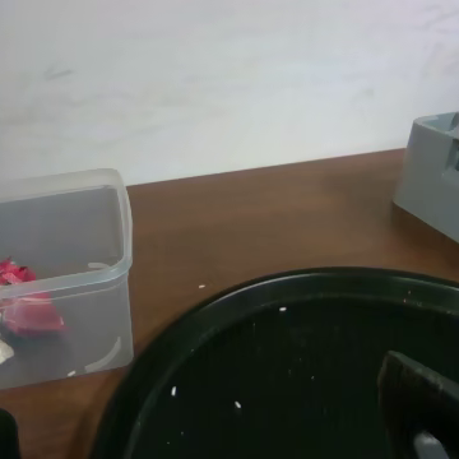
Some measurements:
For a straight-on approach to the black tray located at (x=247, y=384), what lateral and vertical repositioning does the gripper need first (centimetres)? right by 4.9 / down by 15.5
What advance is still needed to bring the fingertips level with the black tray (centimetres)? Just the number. 14.5
